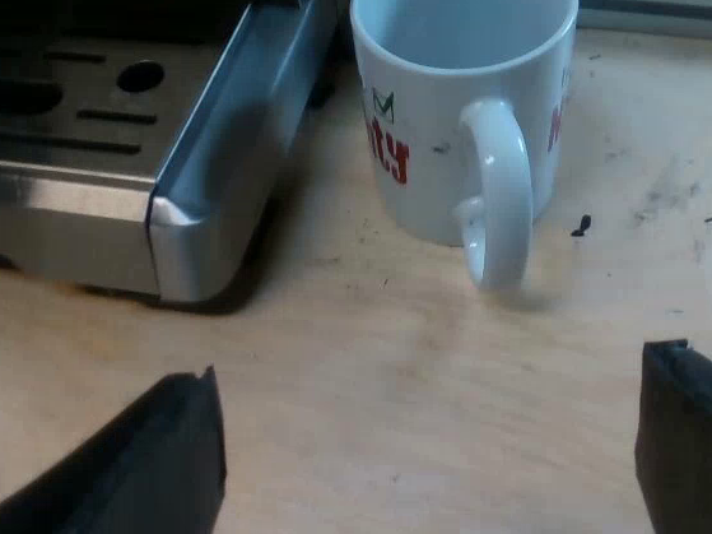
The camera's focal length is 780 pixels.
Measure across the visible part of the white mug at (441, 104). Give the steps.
True size ≈ 7.6 cm
Edges: (364, 94), (561, 120)
Size in pixels = sqrt((561 - 364)^2 + (120 - 94)^2) = 199 px
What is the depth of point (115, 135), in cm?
30.3
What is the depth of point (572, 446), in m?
0.273
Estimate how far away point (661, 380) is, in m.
0.104
